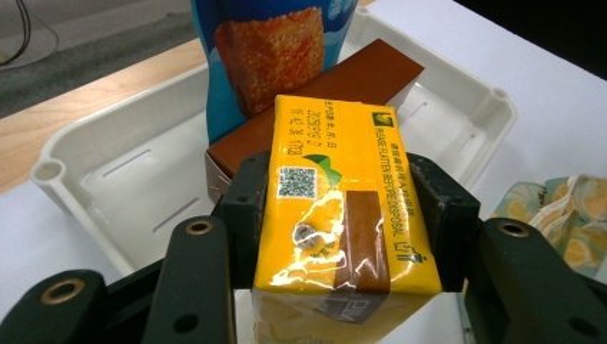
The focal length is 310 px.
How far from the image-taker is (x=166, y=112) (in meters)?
0.226

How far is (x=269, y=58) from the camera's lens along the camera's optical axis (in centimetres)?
18.2

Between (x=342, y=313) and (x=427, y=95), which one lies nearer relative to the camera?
(x=342, y=313)

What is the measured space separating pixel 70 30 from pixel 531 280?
169.9 centimetres

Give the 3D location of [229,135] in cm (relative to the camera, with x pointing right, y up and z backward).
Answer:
(-4.0, 2.0, -17.3)

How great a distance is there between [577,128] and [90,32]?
162.9 centimetres

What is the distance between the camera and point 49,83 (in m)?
1.114

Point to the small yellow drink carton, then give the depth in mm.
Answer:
(337, 215), 81 mm

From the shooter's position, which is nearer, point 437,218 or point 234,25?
point 437,218

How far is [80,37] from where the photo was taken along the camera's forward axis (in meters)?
1.270

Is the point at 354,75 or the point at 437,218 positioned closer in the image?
the point at 437,218

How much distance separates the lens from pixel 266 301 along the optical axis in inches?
2.89

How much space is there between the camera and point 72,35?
127.1cm

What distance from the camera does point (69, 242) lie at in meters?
0.180

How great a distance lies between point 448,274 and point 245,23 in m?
0.147

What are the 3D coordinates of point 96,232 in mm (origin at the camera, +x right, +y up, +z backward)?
(-100, -30, -150)

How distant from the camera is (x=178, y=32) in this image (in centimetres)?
140.3

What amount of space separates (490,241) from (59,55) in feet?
5.165
